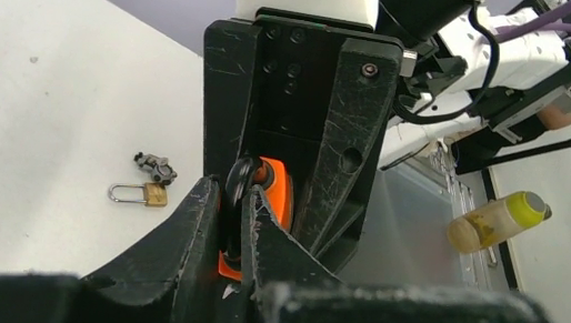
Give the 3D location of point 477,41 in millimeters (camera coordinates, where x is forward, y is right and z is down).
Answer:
(382, 149, -94)

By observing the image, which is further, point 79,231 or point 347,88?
point 79,231

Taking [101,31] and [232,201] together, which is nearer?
[232,201]

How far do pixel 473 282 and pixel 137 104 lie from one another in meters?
0.703

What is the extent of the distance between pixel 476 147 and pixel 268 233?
5.679 feet

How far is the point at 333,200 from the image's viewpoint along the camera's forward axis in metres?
0.183

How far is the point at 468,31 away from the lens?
37.4cm

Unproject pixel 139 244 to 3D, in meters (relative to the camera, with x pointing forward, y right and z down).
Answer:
(0.093, -0.029, 0.016)

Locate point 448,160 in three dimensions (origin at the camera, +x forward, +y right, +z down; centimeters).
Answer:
(116.0, 37.9, -0.4)

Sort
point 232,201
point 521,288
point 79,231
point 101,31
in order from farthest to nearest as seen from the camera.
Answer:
point 521,288 > point 101,31 > point 79,231 > point 232,201

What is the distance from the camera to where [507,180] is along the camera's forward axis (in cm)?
293.7

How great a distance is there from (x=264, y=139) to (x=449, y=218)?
35.09 inches

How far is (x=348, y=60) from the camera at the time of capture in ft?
0.578

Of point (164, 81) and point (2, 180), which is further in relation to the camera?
point (164, 81)

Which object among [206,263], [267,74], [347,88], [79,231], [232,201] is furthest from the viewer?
[79,231]

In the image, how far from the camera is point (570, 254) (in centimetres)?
242.1

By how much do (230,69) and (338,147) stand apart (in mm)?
51

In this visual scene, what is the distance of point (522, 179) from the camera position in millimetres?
2851

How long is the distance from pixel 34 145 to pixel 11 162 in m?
0.035

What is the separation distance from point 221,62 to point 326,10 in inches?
1.90

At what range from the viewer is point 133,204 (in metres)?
0.592

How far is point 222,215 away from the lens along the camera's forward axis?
0.135 meters

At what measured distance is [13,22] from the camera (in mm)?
607
